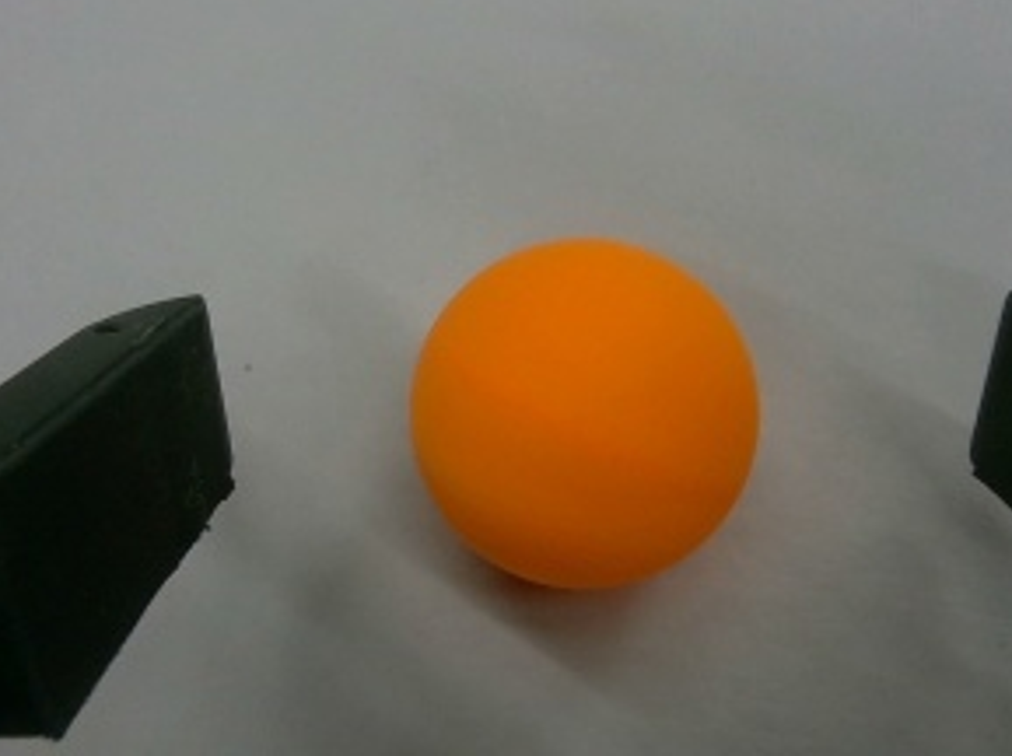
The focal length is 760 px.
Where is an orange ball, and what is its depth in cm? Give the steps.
Pixel: (586, 383)
Edges: (462, 290), (704, 533)
Apparent span = √((704 - 462)² + (533 - 290)²) = 343 px
Physical span ≈ 3.8 cm
Distance from the camera = focal length · physical span / apparent span = 760 · 3.8 / 343 = 8.4 cm
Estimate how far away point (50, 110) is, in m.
0.141
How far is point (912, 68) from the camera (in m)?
0.133
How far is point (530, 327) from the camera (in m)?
0.081
